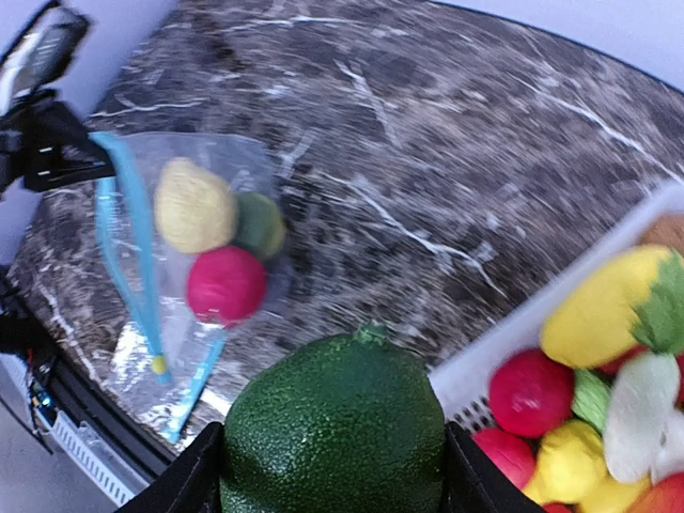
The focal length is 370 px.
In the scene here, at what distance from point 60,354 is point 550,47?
0.825 meters

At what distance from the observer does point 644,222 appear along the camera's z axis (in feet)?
0.694

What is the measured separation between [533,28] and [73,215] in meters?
0.765

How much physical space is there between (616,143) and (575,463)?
1.164 ft

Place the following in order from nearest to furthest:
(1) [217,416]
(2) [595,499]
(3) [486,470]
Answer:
(3) [486,470] < (2) [595,499] < (1) [217,416]

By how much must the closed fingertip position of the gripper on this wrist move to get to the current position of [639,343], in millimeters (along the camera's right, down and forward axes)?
(199, 4, 81)

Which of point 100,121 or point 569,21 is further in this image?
point 100,121

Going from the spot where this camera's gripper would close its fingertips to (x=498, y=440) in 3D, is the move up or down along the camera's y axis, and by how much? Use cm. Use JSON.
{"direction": "down", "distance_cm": 9.1}

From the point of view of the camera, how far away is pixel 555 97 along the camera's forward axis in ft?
1.202

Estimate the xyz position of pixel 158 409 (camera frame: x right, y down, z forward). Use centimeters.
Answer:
(-20.0, 17.6, 36.6)

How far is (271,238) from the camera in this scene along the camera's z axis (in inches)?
13.86

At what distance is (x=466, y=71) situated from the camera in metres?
0.402

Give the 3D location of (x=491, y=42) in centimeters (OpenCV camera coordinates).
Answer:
(21.7, -29.3, 40.9)

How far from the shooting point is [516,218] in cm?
34.0

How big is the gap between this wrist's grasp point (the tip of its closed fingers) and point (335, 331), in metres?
0.257

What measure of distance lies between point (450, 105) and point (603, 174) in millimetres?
198

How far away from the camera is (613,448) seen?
18.8cm

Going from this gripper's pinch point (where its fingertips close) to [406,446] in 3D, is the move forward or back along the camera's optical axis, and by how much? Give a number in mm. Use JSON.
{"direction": "back", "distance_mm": 18}

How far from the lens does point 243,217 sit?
1.080ft

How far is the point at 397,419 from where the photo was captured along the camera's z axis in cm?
7.7

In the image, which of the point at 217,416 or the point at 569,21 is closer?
the point at 217,416

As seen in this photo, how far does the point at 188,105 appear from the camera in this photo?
491mm

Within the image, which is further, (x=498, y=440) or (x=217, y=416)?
(x=217, y=416)

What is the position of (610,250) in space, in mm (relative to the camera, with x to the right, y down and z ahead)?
(202, -5, 213)

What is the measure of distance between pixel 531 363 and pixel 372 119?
0.313 m

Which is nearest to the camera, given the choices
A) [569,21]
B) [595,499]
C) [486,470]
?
[486,470]

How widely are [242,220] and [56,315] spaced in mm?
376
